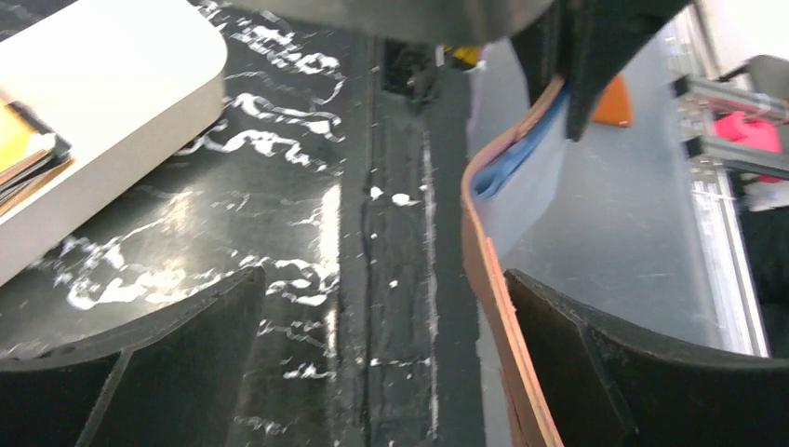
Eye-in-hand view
The remaining forward travel before the fingers are even with the white tray at (113, 69) is 251 mm.
Horizontally, the white tray at (113, 69) is offset from the gripper to the left.
